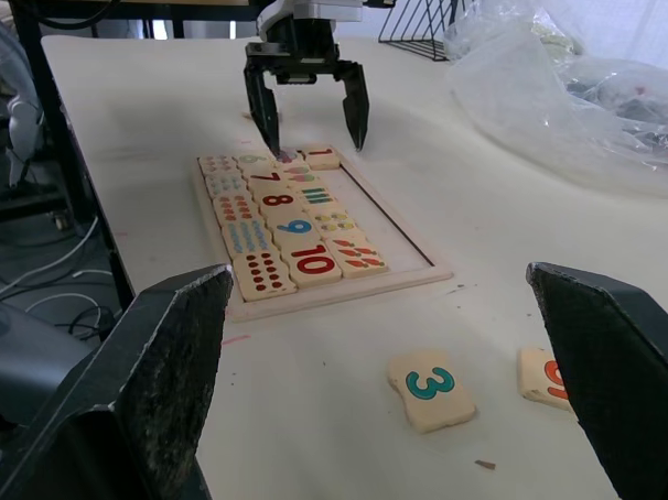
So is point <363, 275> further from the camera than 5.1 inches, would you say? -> yes
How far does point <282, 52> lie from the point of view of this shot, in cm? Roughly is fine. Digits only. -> 35
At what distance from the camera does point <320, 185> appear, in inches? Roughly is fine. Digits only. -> 13
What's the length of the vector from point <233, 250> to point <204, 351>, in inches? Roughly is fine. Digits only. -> 7
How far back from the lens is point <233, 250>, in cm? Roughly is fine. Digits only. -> 25
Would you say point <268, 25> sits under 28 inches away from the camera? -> yes
